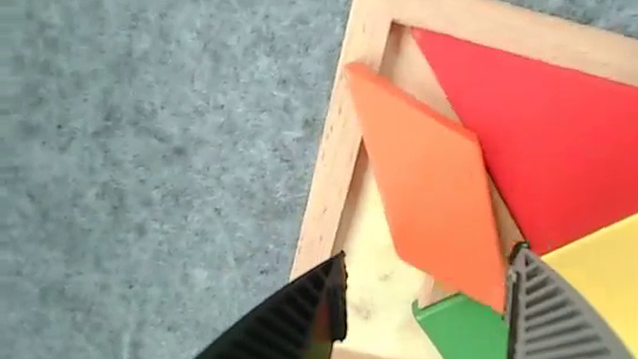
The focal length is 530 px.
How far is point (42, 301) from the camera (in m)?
0.166
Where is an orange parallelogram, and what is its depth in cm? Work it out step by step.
Pixel: (431, 186)
Edges: (382, 199), (485, 169)
Size in the image = sqrt((485 - 382)^2 + (199 - 169)^2) = 107 px
Actual size: about 2.6 cm
Depth = focal length * actual size / size in the image = 530 * 2.6 / 107 = 12.9 cm
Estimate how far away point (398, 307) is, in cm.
15.9
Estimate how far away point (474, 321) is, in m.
0.150
